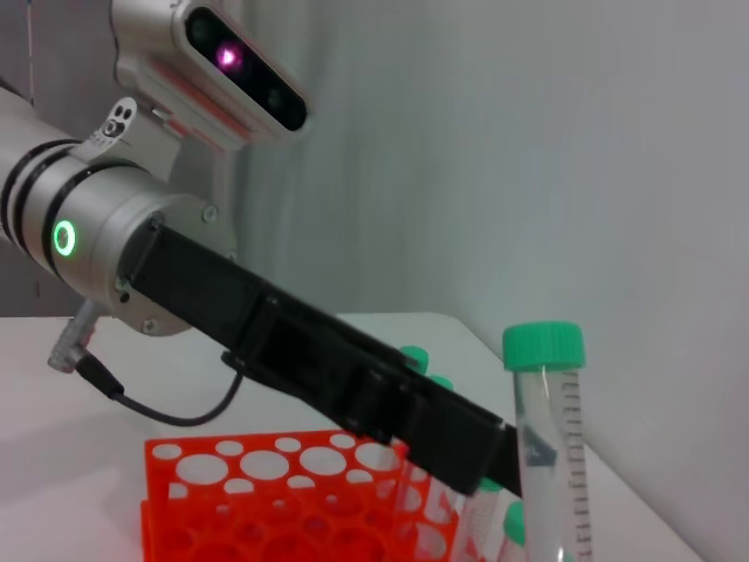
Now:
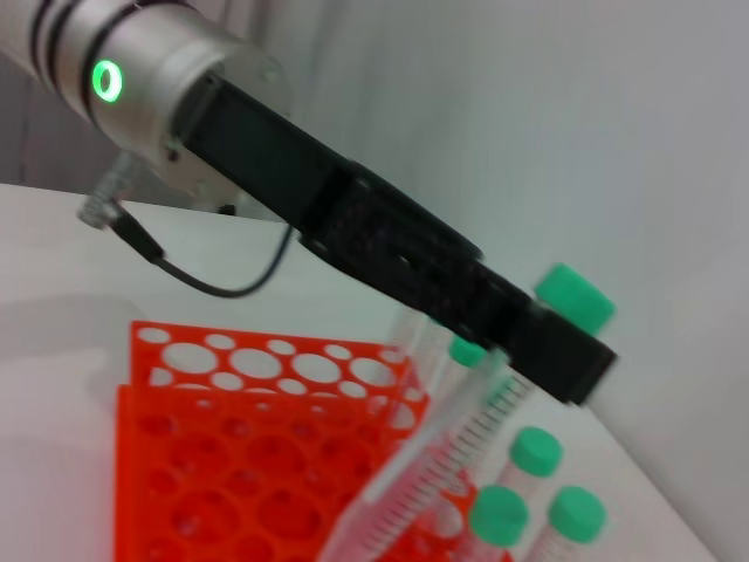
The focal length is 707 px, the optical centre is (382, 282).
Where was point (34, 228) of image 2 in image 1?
[47, 361]
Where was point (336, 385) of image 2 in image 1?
[343, 475]
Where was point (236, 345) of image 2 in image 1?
[245, 450]
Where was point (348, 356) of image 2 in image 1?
[352, 444]
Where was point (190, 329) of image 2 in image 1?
[200, 440]
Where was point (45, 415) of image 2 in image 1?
[73, 542]
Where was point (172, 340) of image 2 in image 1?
[184, 453]
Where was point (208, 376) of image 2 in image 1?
[221, 484]
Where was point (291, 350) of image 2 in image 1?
[298, 446]
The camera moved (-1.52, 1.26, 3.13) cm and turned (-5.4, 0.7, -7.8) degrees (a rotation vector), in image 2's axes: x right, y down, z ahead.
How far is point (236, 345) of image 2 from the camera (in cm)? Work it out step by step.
In image 1: (245, 450)
Lens distortion: small
Without the rotation = (245, 450) rotated by (5.4, -0.7, 7.8) degrees = (222, 361)
Shift in y = 361 - 345 = 16 px
Pixels from centre = 361 - 282 = 79 px
Depth = (focal length * move down - pixels from centre * move ahead) / shift = (707 * 1.26 - 79 * 3.13) / 16 = (890.82 - 247.27) / 16 = 643.55 / 16 = 40.2 cm
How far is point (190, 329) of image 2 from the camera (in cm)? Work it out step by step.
In image 1: (200, 440)
Lens distortion: small
Without the rotation = (200, 440) rotated by (5.4, -0.7, 7.8) degrees = (178, 346)
Shift in y = 346 - 329 = 17 px
Pixels from centre = 346 - 282 = 64 px
Depth = (focal length * move down - pixels from centre * move ahead) / shift = (707 * 1.26 - 64 * 3.13) / 17 = (890.82 - 200.32) / 17 = 690.5 / 17 = 40.6 cm
